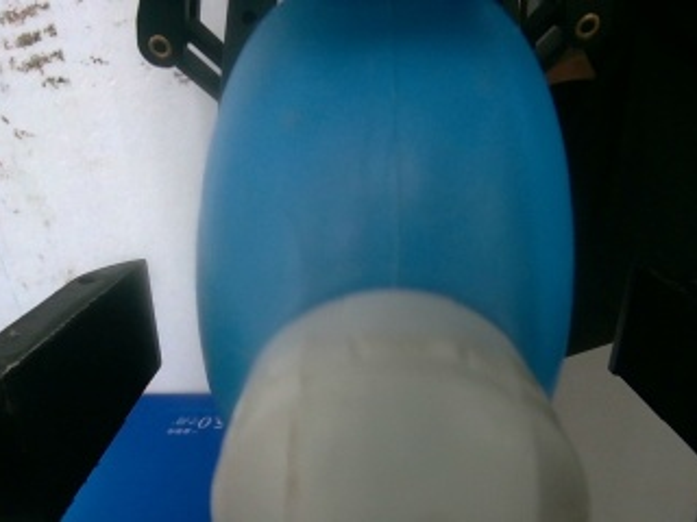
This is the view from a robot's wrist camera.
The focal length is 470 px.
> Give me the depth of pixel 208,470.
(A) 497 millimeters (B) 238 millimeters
B
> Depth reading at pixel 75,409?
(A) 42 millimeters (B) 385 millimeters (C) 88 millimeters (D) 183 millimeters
C
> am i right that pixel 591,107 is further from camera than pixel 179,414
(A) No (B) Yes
B
